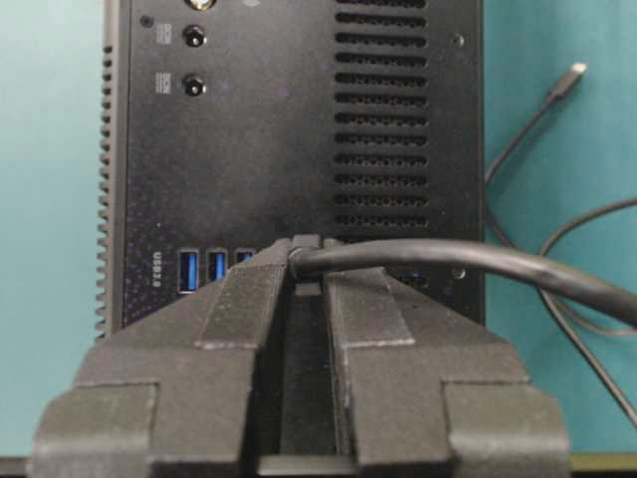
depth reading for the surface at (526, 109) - 38cm
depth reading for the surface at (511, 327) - 38cm
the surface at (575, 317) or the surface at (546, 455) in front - The surface at (546, 455)
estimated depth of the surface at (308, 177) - 19cm
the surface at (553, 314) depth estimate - 37cm
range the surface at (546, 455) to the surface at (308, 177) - 13cm
